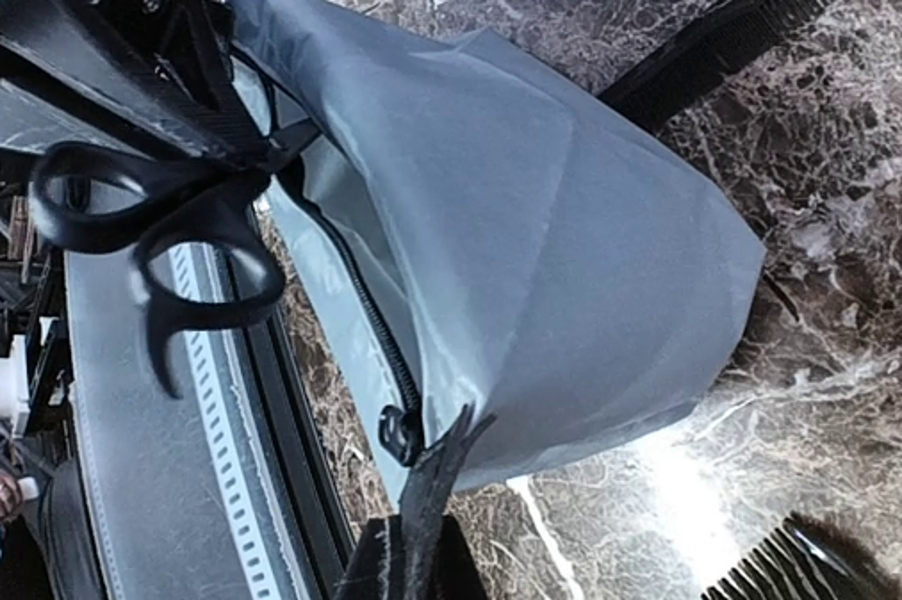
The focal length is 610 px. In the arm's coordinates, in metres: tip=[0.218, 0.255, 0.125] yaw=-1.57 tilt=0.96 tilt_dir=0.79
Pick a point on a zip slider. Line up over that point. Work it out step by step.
Zip slider: at (400, 428)
Spot straight below the gripper: (673, 441)
Gap right in the picture ≈ -0.003 m
Gap up in the picture ≈ 0.019 m
Picture right, in the arm's axes = (cos(yaw), sin(yaw)) = (cos(-1.57), sin(-1.57)) = (0.001, -1.000)
Picture up, in the arm's axes = (-sin(yaw), cos(yaw)) = (1.000, 0.001)
Move = gap right × picture right + gap up × picture up = -0.003 × (0.001, -1.000) + 0.019 × (1.000, 0.001) = (0.019, 0.003) m
Goal = tip + move = (0.218, 0.255) + (0.019, 0.003) = (0.237, 0.258) m
Length of the move = √(0.019² + 0.003²) = 0.019 m
Already lined up (within 0.02 m)? 0.019 < 0.02, so yes
